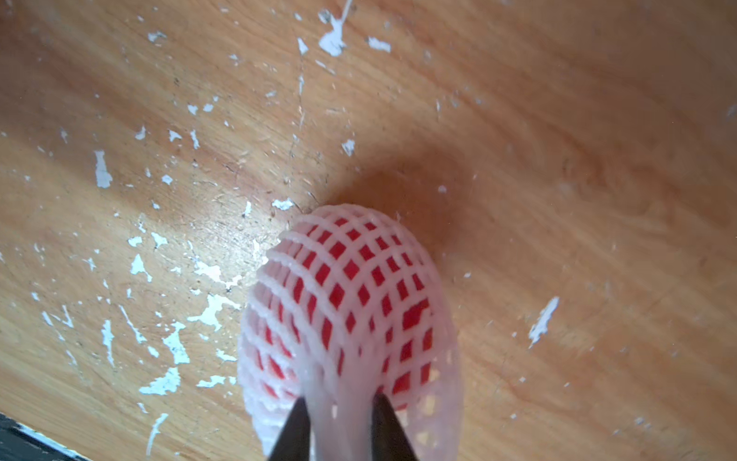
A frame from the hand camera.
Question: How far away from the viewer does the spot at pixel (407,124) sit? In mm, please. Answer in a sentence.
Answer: In camera coordinates, the spot at pixel (407,124) has a depth of 151 millimetres.

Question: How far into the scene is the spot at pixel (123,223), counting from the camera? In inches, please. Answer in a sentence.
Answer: From the viewpoint of this photo, the spot at pixel (123,223) is 6.7 inches away.

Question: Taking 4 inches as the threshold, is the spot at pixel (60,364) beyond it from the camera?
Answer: yes

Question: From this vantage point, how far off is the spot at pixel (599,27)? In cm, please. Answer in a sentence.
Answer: In camera coordinates, the spot at pixel (599,27) has a depth of 13.8 centimetres.

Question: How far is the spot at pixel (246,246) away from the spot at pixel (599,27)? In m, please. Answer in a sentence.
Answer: Taking depth into account, the spot at pixel (246,246) and the spot at pixel (599,27) are 0.189 metres apart.

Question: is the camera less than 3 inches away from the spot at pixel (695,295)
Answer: no

